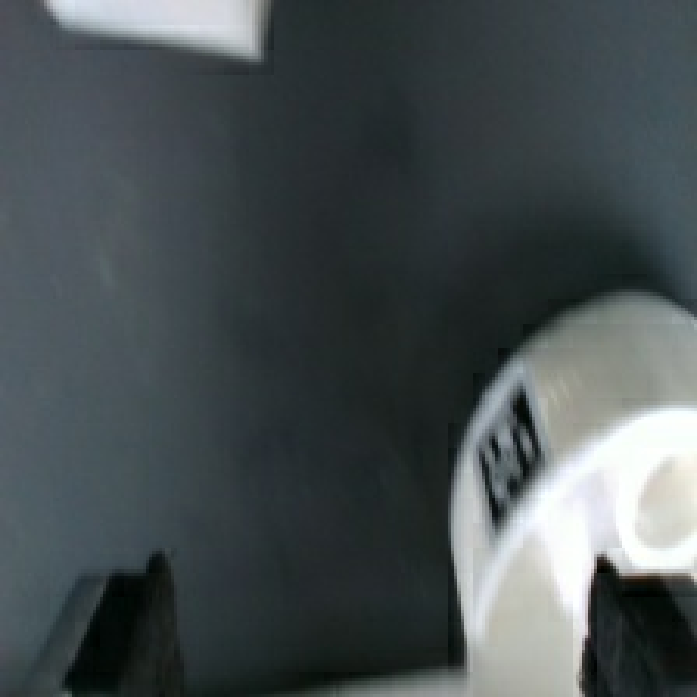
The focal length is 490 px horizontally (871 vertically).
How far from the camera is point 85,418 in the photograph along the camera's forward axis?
0.534ft

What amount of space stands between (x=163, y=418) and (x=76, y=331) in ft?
0.10

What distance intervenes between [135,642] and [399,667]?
16.2cm

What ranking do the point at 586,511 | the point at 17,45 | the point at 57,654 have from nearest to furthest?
the point at 57,654 → the point at 17,45 → the point at 586,511

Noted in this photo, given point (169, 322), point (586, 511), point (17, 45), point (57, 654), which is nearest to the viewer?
point (57, 654)

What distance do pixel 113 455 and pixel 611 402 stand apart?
0.16 meters

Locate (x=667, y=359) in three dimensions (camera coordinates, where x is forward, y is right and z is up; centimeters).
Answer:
(14.2, 9.0, -0.3)

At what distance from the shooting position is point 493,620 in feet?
0.52

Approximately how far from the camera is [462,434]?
171 millimetres

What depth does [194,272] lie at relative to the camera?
0.15m

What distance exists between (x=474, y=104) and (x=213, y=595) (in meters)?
0.14

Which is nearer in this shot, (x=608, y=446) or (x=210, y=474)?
(x=608, y=446)

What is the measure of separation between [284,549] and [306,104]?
9.9 centimetres

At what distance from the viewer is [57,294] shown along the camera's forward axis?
0.15 m

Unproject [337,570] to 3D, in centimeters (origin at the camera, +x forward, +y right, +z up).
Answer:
(19.2, -0.6, -5.0)

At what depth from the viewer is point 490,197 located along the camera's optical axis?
0.464ft

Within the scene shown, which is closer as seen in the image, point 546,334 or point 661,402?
point 661,402

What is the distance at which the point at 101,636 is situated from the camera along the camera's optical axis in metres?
0.07

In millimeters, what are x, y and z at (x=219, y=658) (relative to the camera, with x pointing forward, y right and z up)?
(207, -56, -74)

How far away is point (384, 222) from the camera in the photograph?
143 mm

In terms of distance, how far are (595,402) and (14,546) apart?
200mm

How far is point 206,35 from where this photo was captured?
8.9cm

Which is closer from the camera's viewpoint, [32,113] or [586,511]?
[32,113]
